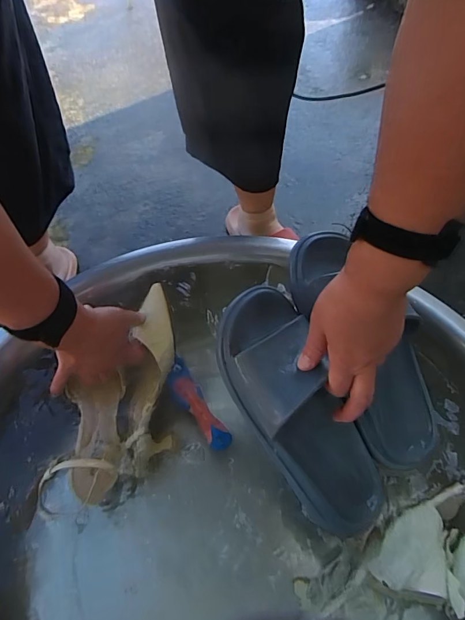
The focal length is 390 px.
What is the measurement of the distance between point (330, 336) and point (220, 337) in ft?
0.390

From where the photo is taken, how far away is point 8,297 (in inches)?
11.87

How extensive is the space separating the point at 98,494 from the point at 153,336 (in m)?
0.186

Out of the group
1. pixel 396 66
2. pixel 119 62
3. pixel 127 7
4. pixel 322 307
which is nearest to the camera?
pixel 396 66

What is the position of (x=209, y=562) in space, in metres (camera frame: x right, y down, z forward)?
(-0.024, 0.271, 0.423)

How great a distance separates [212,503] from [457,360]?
332 mm

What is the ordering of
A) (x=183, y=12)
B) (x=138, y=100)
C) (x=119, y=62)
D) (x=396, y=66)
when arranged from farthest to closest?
(x=119, y=62) > (x=138, y=100) > (x=183, y=12) > (x=396, y=66)

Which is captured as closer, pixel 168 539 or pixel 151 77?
pixel 168 539

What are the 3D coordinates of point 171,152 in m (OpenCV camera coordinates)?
(-0.148, -0.383, 0.959)

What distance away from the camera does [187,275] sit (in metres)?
0.547

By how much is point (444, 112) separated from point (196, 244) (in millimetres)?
386

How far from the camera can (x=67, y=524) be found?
43.4cm

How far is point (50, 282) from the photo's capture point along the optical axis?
0.342 meters

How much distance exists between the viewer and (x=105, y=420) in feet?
1.552

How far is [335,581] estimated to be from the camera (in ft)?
1.235

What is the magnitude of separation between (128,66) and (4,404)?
1.153 m

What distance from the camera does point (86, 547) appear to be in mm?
431

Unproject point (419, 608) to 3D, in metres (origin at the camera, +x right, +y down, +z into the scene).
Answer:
(0.185, 0.294, 0.388)

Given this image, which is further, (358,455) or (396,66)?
(358,455)

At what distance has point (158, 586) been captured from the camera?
1.381 feet

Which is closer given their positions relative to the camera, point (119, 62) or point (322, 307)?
point (322, 307)

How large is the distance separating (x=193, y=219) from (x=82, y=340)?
0.482m

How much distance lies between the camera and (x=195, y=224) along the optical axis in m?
0.803
